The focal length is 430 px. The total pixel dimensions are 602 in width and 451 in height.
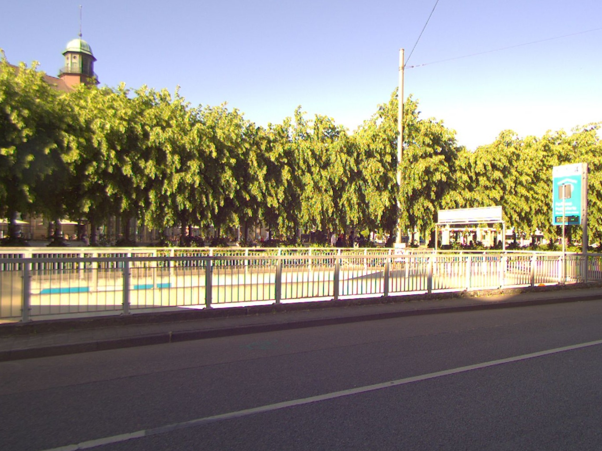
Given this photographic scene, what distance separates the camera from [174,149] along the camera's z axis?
18364 mm

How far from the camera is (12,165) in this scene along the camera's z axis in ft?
52.3

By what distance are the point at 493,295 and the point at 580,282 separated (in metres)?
4.88

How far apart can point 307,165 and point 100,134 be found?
9.08 meters

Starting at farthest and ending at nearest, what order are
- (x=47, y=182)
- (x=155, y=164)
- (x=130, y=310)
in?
(x=47, y=182) > (x=155, y=164) > (x=130, y=310)

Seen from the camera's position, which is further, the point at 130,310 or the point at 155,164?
the point at 155,164

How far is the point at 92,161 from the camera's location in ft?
54.8

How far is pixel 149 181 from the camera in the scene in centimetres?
1979

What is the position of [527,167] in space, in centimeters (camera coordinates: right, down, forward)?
(1239, -306, 2308)

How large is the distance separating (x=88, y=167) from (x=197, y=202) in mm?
4443

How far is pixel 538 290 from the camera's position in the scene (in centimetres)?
1177

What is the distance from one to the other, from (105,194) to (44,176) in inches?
120

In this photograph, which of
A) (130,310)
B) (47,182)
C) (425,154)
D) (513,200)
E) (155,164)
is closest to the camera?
(130,310)

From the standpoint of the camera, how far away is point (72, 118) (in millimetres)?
17207

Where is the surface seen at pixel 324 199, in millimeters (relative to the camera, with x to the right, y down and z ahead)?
(1169, -1190, 20622)

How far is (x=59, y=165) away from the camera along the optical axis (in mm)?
17330

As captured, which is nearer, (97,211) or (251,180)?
(97,211)

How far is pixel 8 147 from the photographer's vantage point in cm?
1527

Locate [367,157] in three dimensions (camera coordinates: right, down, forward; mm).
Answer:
(3333, -3243, 21547)

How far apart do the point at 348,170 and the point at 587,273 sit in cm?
1147

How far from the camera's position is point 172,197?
1878 cm

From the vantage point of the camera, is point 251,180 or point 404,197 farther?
point 404,197

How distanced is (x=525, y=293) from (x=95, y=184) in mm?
16035
